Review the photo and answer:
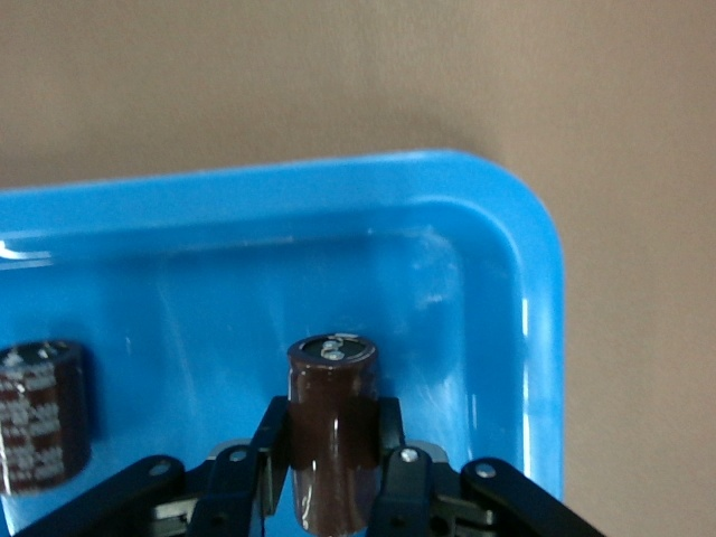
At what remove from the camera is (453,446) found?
164mm

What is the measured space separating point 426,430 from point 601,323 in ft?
0.243

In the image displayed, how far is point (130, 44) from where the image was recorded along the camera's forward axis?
144 mm

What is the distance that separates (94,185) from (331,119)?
0.244 feet

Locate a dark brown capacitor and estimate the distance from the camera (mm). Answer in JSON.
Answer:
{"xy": [332, 391], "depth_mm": 132}

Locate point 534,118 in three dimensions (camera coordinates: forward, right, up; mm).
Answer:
(141, 57, 51)

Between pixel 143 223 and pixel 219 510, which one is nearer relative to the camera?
pixel 219 510

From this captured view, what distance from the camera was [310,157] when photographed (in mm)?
148

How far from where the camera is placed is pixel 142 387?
16.6 cm

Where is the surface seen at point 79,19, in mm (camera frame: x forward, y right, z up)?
(143, -94, 85)

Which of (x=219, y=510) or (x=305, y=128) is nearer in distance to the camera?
(x=219, y=510)

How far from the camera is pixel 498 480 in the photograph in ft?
0.346

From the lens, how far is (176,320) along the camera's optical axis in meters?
0.160

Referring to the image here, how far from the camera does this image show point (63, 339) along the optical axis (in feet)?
0.535

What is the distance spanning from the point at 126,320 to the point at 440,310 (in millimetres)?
116

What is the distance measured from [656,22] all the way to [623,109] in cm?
2.6

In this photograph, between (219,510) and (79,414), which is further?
(79,414)

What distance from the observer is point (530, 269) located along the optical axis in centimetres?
11.9

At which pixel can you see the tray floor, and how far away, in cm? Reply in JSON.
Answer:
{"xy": [449, 335], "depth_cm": 15.5}
